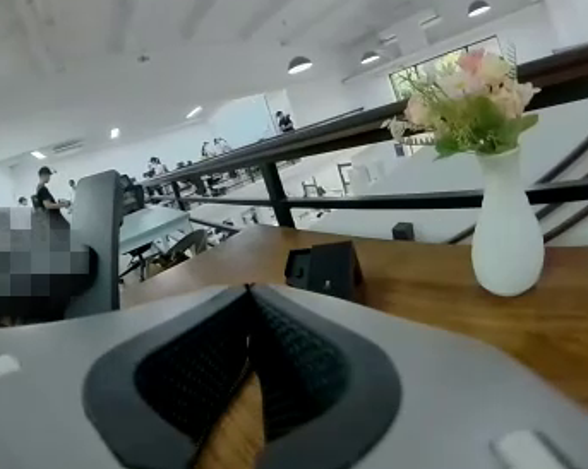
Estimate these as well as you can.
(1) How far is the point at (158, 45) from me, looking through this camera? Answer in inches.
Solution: 150.5 inches
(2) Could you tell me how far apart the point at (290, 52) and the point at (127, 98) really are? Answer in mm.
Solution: 3965 millimetres
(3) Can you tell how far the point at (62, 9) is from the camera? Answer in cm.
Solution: 181.6 centimetres
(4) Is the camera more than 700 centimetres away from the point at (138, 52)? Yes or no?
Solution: No
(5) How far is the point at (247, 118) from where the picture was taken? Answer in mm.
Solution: 5354 millimetres
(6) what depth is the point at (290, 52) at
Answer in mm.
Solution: 5214 millimetres
